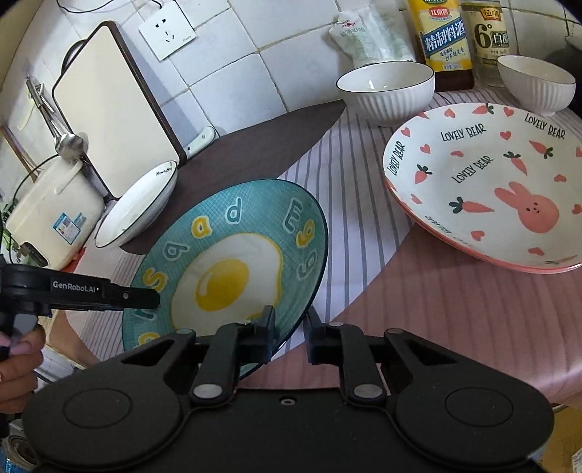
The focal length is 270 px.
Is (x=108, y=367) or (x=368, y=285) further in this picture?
(x=368, y=285)

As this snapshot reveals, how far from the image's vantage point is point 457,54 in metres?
0.23

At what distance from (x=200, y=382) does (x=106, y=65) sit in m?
0.55

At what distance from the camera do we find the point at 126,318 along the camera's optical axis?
0.18 metres

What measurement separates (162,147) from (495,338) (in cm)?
53.7

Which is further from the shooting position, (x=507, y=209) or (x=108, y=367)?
(x=507, y=209)

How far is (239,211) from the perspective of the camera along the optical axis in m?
0.25

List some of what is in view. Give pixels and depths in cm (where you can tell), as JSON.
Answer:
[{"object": "bunny plate", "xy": [487, 182], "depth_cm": 16.3}, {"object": "bottles", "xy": [447, 40]}]

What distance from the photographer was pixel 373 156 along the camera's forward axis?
247mm

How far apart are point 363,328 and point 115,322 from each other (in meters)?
0.27

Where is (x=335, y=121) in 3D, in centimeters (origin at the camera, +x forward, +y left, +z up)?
(33.0, -6.5, 17.6)

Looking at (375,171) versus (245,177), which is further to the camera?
(245,177)

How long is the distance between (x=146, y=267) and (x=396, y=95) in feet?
0.96

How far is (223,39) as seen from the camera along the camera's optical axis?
0.32 meters

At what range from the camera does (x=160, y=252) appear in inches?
9.82

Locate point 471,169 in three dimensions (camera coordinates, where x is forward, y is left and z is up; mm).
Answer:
(176, -151, 67)

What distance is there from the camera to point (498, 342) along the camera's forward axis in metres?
0.11

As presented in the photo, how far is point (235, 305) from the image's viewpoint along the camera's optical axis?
194 mm
